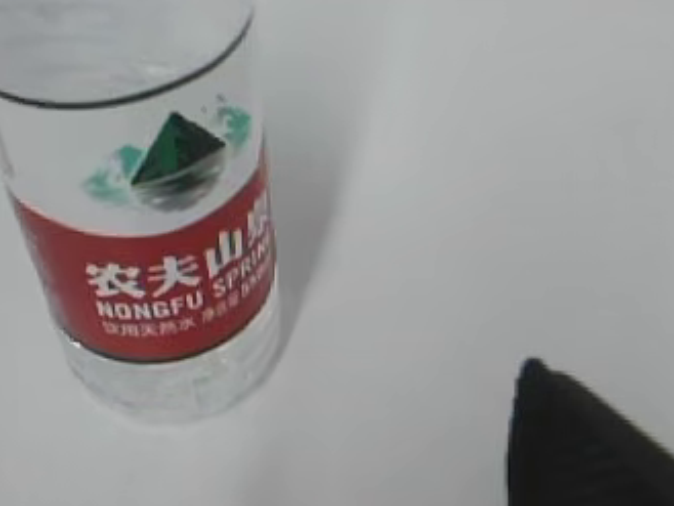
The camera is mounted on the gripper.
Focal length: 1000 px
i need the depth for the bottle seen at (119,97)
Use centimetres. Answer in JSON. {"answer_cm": 18.0}
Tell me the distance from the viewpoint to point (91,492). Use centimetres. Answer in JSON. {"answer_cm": 26.7}
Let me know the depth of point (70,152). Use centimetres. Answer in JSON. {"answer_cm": 18.4}
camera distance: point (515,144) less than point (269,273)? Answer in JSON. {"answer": false}
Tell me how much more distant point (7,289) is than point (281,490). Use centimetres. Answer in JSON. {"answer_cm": 4.5}
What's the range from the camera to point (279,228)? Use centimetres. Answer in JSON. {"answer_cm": 32.9}
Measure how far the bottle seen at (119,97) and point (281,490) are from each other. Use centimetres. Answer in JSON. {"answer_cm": 12.9}
